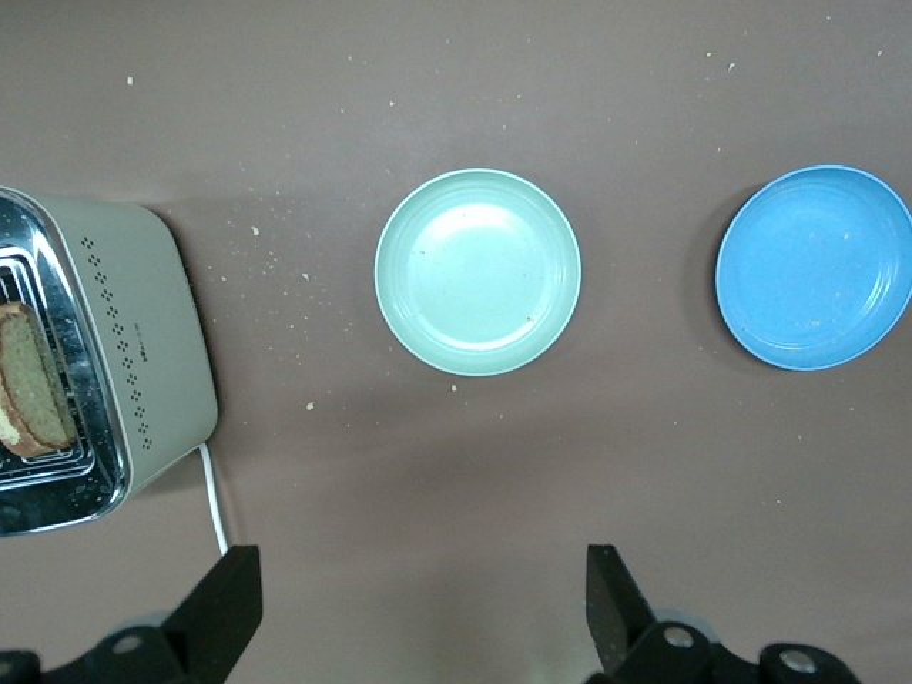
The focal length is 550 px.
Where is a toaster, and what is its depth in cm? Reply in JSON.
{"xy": [96, 267], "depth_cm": 40.1}
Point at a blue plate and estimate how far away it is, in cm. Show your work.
Location: (815, 255)
Endpoints: (814, 167), (814, 368)
Size in the image = 368 − 167 = 201 px
Physical size ≈ 19.6 cm
Distance from the camera = focal length × physical size ÷ size in the image = 550 × 19.6 ÷ 201 = 53.6 cm
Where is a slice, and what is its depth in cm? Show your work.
Location: (36, 421)
Endpoints: (37, 319), (37, 455)
Size in the image = 455 − 319 = 136 px
Physical size ≈ 9.2 cm
Distance from the camera = focal length × physical size ÷ size in the image = 550 × 9.2 ÷ 136 = 37.2 cm
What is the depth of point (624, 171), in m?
0.536
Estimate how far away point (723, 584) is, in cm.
61.2
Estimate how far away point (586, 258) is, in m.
0.550
